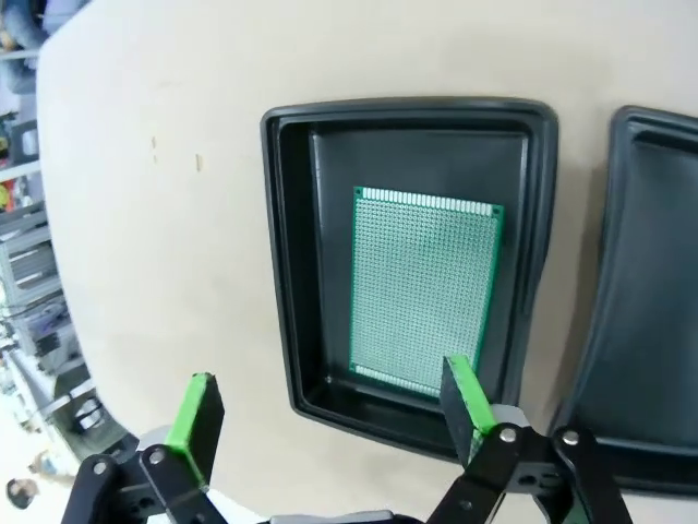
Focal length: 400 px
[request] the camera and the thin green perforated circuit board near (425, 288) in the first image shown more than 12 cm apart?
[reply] Yes
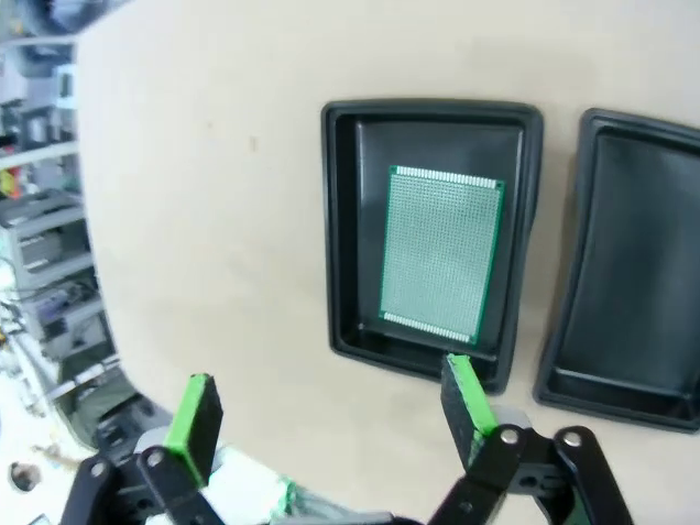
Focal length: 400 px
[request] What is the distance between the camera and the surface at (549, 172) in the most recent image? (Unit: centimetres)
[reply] 22.2 cm
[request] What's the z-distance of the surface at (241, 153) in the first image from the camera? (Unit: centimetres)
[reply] 23.9 cm
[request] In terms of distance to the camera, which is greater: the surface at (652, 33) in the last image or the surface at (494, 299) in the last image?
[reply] The surface at (494, 299) in the last image
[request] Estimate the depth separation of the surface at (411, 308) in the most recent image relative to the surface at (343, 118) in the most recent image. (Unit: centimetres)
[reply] 4.6 cm
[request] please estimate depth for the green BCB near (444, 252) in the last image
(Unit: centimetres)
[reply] 27.2 cm
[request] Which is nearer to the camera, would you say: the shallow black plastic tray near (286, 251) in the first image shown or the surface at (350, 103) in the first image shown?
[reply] The surface at (350, 103) in the first image shown
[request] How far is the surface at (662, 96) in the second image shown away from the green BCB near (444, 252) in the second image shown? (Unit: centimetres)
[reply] 18.3 cm
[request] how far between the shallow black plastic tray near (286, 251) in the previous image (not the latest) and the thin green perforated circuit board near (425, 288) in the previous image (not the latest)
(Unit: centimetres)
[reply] 7.7 cm
